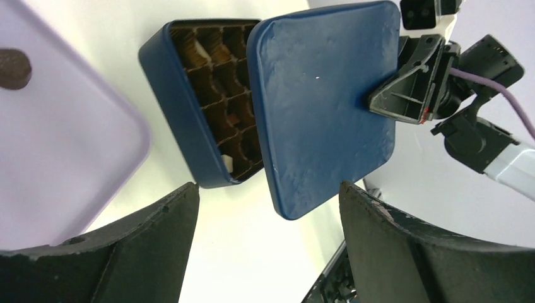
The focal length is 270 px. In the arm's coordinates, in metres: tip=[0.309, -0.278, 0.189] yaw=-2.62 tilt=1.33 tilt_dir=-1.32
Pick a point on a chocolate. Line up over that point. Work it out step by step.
Chocolate: at (16, 67)
Going straight down, the gripper lands at: (133, 212)
Error right in the image ≈ -0.110 m
Error up in the image ≈ 0.096 m
Image right, in the arm's axes = (cos(yaw), sin(yaw)) = (cos(-2.62), sin(-2.62)) = (-0.867, -0.498)
Image up, in the arm's axes = (-sin(yaw), cos(yaw)) = (0.498, -0.867)
Move = error right · image right + error up · image up = -0.110 · (-0.867, -0.498) + 0.096 · (0.498, -0.867) = (0.143, -0.028) m
Goal = tip + move = (0.309, -0.278) + (0.143, -0.028) = (0.452, -0.306) m
Length of the move = √(0.143² + (-0.028)²) = 0.146 m
Lined up to begin with (within 0.02 m)? 0.146 ≥ 0.02, so no
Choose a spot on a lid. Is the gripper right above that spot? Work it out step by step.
Lid: at (322, 50)
Going straight down, the gripper lands at: (133, 212)
Error right in the image ≈ 0.063 m
Error up in the image ≈ 0.125 m
Image right, in the arm's axes = (cos(yaw), sin(yaw)) = (cos(-2.62), sin(-2.62)) = (-0.867, -0.498)
Image up, in the arm's axes = (-sin(yaw), cos(yaw)) = (0.498, -0.867)
Move = error right · image right + error up · image up = 0.063 · (-0.867, -0.498) + 0.125 · (0.498, -0.867) = (0.008, -0.140) m
Goal = tip + move = (0.309, -0.278) + (0.008, -0.140) = (0.317, -0.418) m
Length of the move = √(0.008² + (-0.140)²) = 0.140 m
Lined up (within 0.02 m)? 0.140 ≥ 0.02, so no
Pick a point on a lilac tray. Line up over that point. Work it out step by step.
Lilac tray: at (75, 135)
Going straight down, the gripper lands at: (133, 212)
Error right in the image ≈ -0.061 m
Error up in the image ≈ 0.062 m
Image right, in the arm's axes = (cos(yaw), sin(yaw)) = (cos(-2.62), sin(-2.62)) = (-0.867, -0.498)
Image up, in the arm's axes = (-sin(yaw), cos(yaw)) = (0.498, -0.867)
Move = error right · image right + error up · image up = -0.061 · (-0.867, -0.498) + 0.062 · (0.498, -0.867) = (0.084, -0.023) m
Goal = tip + move = (0.309, -0.278) + (0.084, -0.023) = (0.393, -0.301) m
Length of the move = √(0.084² + (-0.023)²) = 0.087 m
Lined up to begin with (within 0.02 m)? 0.087 ≥ 0.02, so no
